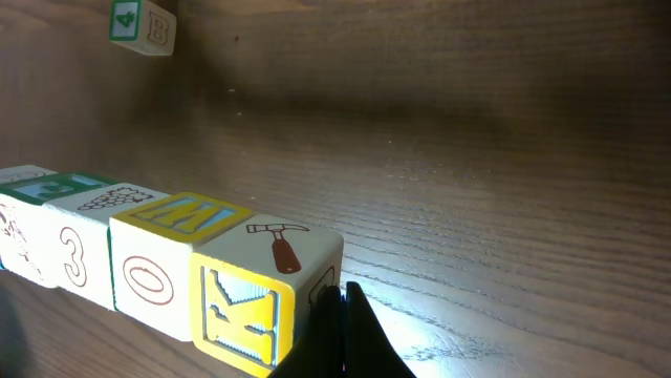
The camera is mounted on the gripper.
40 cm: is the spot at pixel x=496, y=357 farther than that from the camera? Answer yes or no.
no
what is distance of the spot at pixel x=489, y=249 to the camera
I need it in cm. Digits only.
17.6
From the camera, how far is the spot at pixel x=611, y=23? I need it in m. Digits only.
0.155
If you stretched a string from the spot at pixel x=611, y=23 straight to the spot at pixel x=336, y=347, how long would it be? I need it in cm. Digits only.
18.8
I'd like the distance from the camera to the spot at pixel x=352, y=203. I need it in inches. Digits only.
8.0
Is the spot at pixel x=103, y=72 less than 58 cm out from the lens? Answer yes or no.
yes
